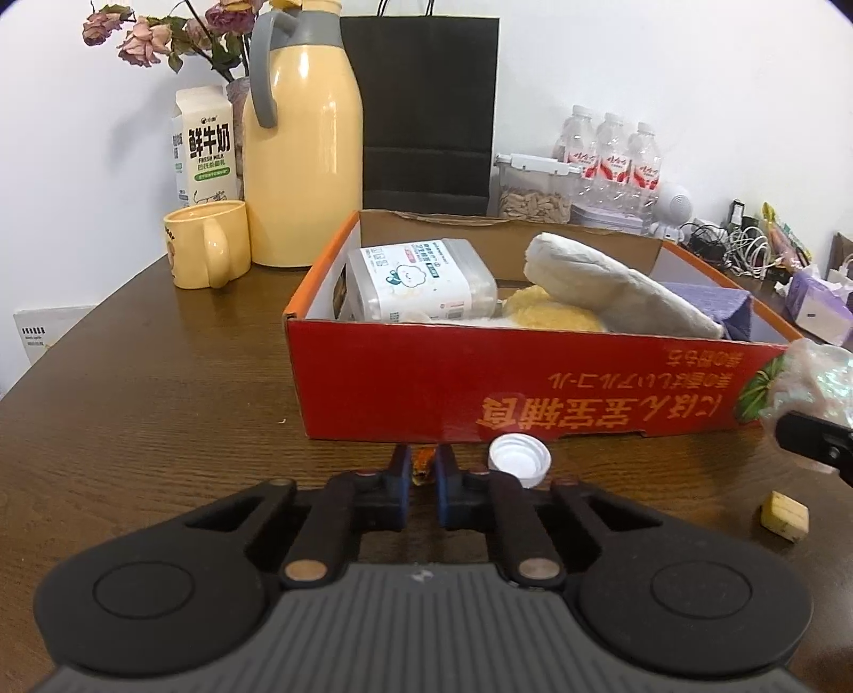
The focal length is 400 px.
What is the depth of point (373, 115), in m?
0.47
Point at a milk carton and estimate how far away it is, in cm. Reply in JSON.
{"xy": [205, 146], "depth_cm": 40.5}
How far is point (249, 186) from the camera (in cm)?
38.1
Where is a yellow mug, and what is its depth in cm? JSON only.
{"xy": [208, 250], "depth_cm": 31.9}
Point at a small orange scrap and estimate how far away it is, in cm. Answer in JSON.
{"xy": [423, 465], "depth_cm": 18.4}
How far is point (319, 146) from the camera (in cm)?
36.0
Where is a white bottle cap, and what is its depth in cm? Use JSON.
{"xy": [518, 457], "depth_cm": 18.4}
